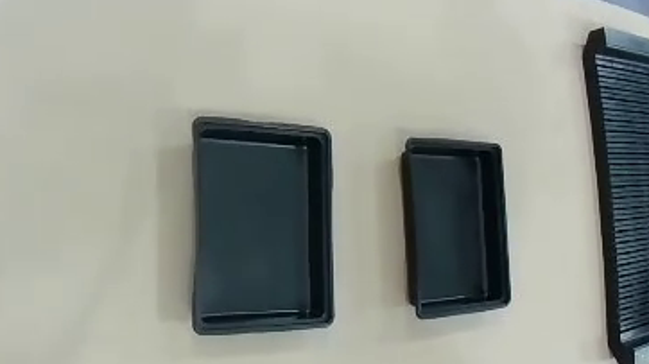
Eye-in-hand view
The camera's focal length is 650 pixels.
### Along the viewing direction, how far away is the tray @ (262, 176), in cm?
approximately 60.9 centimetres

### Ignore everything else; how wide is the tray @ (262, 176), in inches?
approximately 5.0 inches

